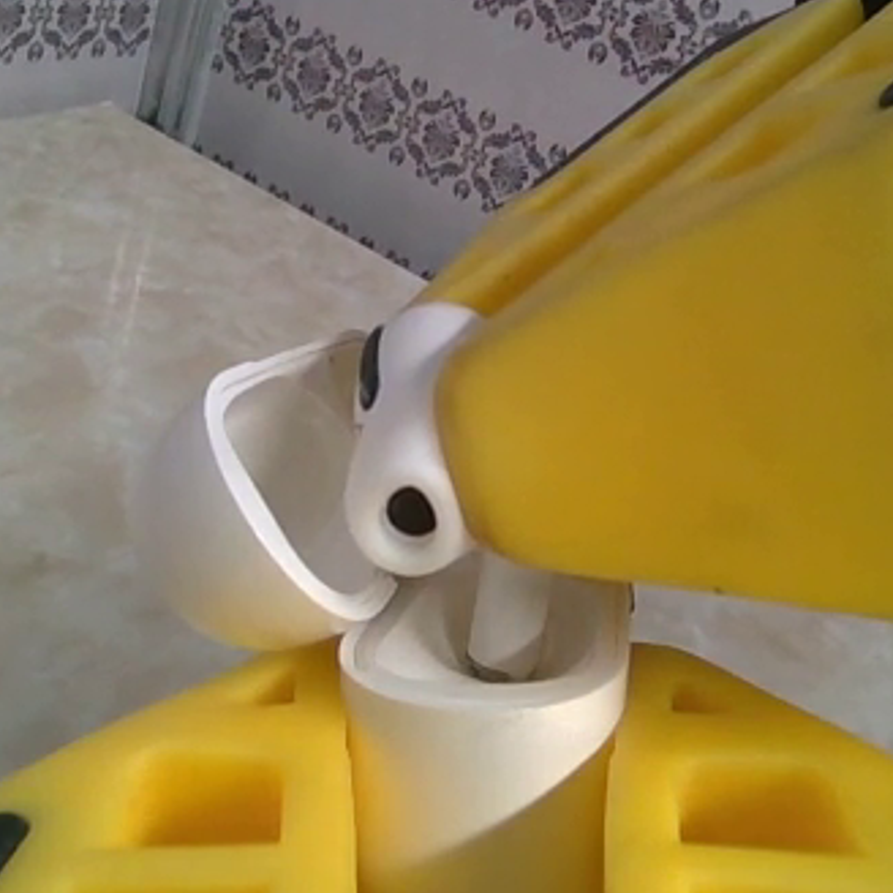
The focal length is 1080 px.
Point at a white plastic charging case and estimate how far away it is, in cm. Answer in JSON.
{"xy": [249, 551], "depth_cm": 7.2}
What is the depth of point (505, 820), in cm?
7.0
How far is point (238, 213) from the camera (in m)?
0.74
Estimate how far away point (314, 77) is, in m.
0.83
